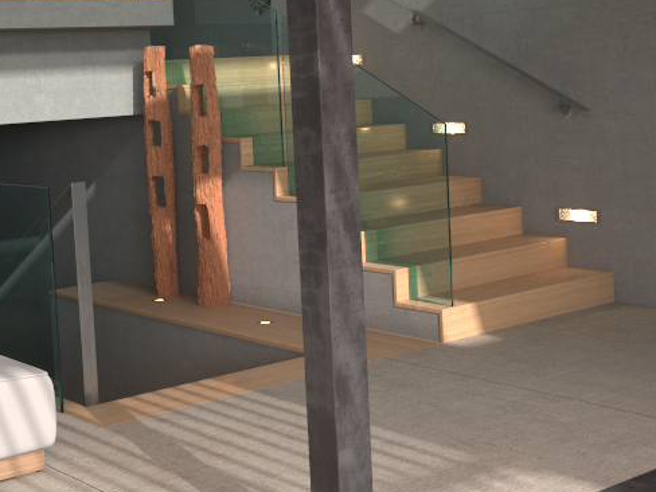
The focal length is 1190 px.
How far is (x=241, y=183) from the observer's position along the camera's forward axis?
23.9ft

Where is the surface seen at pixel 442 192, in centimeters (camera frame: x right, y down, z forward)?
(58, -28, 617)

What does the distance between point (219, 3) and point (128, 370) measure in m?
2.39

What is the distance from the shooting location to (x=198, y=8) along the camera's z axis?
7548 millimetres

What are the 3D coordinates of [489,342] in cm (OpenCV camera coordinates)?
(81, 48, 617)

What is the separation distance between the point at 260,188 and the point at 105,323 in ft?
4.71

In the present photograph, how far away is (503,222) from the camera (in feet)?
24.3

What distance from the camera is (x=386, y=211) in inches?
256

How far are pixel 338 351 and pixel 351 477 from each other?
0.35m

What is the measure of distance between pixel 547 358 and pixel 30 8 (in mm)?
3602

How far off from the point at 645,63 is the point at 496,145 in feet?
3.85

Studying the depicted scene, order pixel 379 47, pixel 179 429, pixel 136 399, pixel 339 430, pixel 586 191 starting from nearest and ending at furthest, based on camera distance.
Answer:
1. pixel 339 430
2. pixel 179 429
3. pixel 136 399
4. pixel 586 191
5. pixel 379 47

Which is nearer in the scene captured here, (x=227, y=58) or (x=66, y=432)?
(x=66, y=432)

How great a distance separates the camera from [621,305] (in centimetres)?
696

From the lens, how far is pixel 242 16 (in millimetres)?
7213

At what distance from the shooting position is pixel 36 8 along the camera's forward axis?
696 centimetres

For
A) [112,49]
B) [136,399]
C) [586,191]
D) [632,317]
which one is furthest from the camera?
[112,49]

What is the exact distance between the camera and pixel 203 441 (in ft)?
15.2

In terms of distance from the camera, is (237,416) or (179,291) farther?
(179,291)

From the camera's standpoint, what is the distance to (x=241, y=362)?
21.6ft

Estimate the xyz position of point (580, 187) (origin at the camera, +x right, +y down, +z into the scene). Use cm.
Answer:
(147, -35, 717)

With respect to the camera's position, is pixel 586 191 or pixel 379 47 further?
pixel 379 47

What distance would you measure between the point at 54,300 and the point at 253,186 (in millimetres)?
2374
